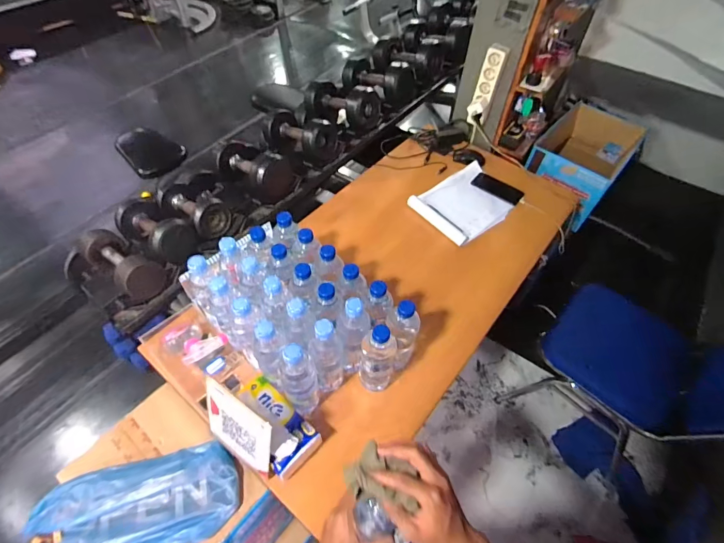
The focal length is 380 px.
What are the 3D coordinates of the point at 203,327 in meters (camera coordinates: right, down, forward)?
(-0.377, 0.133, 0.911)

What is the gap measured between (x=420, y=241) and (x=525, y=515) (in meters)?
1.149

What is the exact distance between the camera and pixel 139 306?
0.924m

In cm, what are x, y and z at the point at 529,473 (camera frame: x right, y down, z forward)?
(67.1, 81.0, 153.8)

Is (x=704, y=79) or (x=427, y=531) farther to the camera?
(x=704, y=79)

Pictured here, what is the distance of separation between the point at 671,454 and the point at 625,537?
13.64 inches

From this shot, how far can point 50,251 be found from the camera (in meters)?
2.289

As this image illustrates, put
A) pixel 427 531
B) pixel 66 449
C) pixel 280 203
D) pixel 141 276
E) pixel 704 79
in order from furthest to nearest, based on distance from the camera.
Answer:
pixel 66 449 → pixel 704 79 → pixel 280 203 → pixel 141 276 → pixel 427 531

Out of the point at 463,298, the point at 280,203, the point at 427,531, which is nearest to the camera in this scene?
the point at 427,531

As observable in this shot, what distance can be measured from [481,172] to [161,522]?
1.295 meters

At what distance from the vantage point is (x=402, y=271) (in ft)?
3.449

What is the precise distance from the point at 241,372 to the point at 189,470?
208 millimetres

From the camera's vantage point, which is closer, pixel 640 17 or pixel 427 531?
pixel 427 531

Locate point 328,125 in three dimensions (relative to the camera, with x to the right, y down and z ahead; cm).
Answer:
(-10.6, -45.9, 120.8)

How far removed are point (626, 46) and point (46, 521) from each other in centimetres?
234.2

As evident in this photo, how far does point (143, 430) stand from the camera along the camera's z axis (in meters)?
0.857

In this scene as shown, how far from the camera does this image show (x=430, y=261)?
3.509 ft

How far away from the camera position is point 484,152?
56.88 inches

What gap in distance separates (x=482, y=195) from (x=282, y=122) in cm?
72.5

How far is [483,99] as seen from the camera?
1.325 meters

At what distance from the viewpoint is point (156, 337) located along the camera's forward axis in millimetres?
871

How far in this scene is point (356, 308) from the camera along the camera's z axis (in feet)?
2.253

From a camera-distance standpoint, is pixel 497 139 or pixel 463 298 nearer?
pixel 463 298
